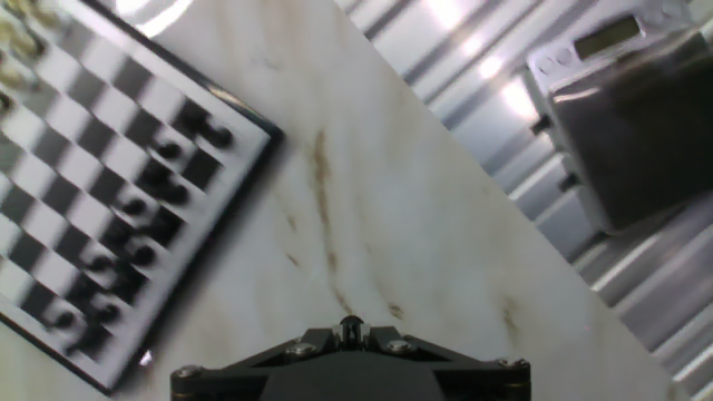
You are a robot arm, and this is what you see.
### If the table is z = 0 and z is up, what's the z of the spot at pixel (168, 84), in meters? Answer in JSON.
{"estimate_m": 0.016}

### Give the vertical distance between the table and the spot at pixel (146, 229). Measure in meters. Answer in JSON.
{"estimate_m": 0.017}

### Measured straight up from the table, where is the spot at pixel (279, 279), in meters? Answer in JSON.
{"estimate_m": 0.000}

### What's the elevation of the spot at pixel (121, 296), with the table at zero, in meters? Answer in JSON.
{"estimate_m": 0.016}

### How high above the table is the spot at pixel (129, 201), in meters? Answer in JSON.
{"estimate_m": 0.016}

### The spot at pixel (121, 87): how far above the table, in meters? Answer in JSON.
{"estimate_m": 0.015}

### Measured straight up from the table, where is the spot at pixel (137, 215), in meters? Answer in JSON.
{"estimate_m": 0.017}

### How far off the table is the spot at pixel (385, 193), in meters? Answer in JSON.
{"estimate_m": 0.000}

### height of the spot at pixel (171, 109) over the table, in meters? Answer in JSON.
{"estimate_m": 0.016}

